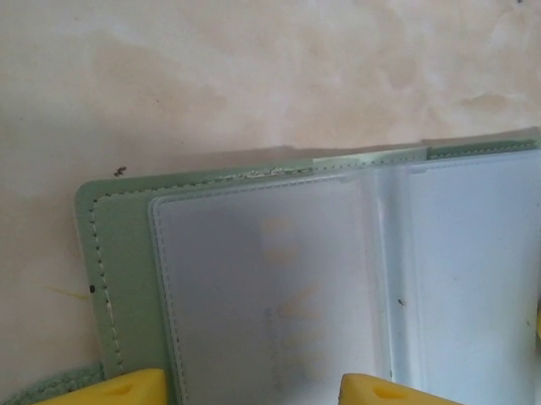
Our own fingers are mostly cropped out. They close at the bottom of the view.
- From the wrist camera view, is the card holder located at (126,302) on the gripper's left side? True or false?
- True.
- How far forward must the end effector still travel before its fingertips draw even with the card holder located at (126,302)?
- Looking down the gripper's axis, the fingertips are behind the card holder located at (126,302) by 0.5 centimetres.
